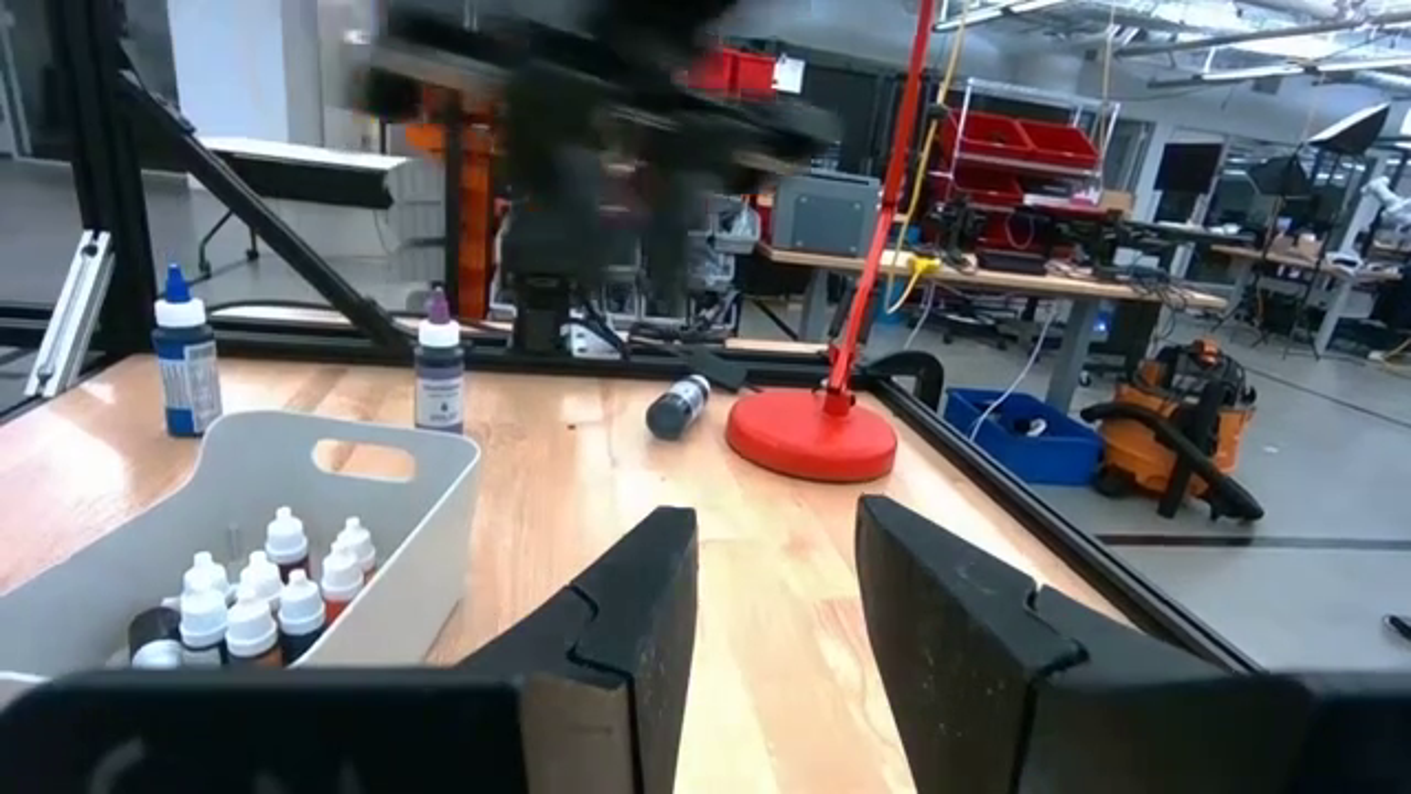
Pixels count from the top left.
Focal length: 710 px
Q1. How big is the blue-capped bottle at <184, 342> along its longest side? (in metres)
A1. 0.118 m.

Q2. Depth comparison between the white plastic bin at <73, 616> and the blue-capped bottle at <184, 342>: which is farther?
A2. The blue-capped bottle.

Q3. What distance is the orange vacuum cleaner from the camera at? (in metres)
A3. 2.571 m.

